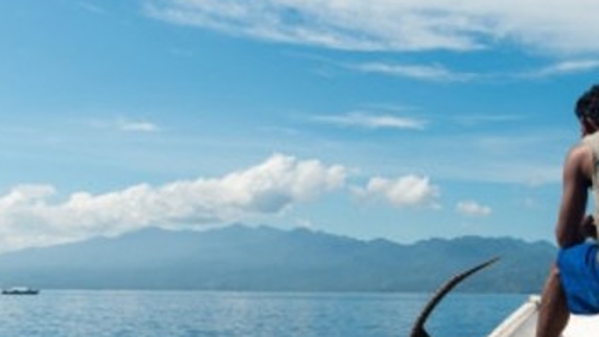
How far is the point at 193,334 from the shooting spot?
5474cm

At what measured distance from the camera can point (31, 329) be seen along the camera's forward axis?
2299 inches

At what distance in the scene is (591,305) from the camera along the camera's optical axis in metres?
5.01

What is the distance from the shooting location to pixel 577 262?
5.01m

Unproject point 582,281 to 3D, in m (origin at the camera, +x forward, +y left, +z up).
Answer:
(4.99, -1.82, -0.73)

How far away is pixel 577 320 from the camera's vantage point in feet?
33.7

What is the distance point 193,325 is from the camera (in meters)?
66.9

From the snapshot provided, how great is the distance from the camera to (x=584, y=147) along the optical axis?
488 centimetres

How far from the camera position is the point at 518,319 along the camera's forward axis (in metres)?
9.20

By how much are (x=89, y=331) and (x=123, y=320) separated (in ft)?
57.3

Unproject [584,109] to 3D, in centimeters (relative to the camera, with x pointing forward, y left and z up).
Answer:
(540, -197, 41)

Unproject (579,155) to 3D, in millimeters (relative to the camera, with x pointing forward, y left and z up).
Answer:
(4902, -1763, 83)

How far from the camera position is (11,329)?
58.4m

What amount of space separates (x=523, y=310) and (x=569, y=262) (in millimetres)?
4926
